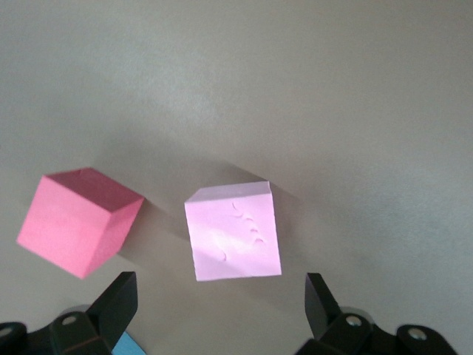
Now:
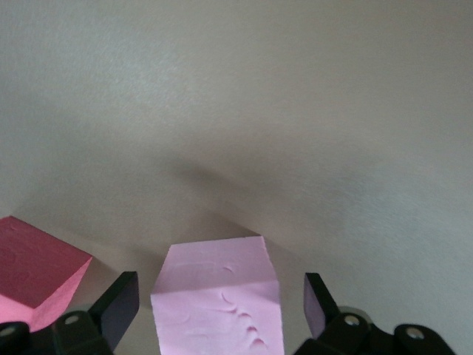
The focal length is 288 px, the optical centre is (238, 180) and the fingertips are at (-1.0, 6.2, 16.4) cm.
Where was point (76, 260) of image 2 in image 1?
[134, 196]
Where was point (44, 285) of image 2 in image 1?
[116, 203]
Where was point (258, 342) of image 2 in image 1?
[259, 240]
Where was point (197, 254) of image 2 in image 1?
[218, 189]
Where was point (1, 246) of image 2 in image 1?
[87, 181]
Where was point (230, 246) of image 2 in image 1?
[243, 185]
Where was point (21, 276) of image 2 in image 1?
[101, 196]
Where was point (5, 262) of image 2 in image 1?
[91, 188]
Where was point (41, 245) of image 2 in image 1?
[110, 185]
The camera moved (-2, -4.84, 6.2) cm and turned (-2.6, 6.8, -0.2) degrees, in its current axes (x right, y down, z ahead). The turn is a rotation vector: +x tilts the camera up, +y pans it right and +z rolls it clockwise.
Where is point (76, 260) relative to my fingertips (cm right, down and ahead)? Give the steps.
In image 1: (134, 196)
Lens distortion: small
With the camera's turn undone = (134, 196) rotated by (2.6, -6.8, 0.2) degrees = (94, 183)
Parallax in y = 183 − 260 = -77 px
Pixels from centre = 183 − 180 = 3 px
Depth = (focal length × move down − pixels from centre × move ahead) ÷ parallax = (288 × (-4.84) − 3 × 6.2) ÷ (-77) = (-1393.92 − 18.6) ÷ (-77) = -1412.52 ÷ (-77) = 18.3 cm
Right of the camera ≈ -10.5 cm
Down from the camera ≈ 5.2 cm
From the fingertips = (right, down, depth) − fingertips = (-10.5, 5.2, 18.3) − (-1.0, 6.2, 16.4) = (-9.5, -1.0, 1.9) cm
Between the fingers? no
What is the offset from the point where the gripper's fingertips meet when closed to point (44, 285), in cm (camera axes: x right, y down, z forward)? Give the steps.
In image 1: (116, 203)
Lens distortion: small
With the camera's turn undone = (116, 203) rotated by (2.6, -6.8, 0.2) degrees = (74, 190)
Parallax in y = 190 − 285 = -95 px
Pixels from centre = 190 − 180 = 10 px
Depth = (focal length × move down − pixels from centre × move ahead) ÷ parallax = (288 × (-4.84) − 10 × 6.2) ÷ (-95) = (-1393.92 − 62) ÷ (-95) = -1455.92 ÷ (-95) = 15.3 cm
Right of the camera ≈ -10.5 cm
Down from the camera ≈ 5.6 cm
From the fingertips = (right, down, depth) − fingertips = (-10.5, 5.6, 15.3) − (-1.0, 6.2, 16.4) = (-9.5, -0.6, -1.1) cm
Between the fingers? no
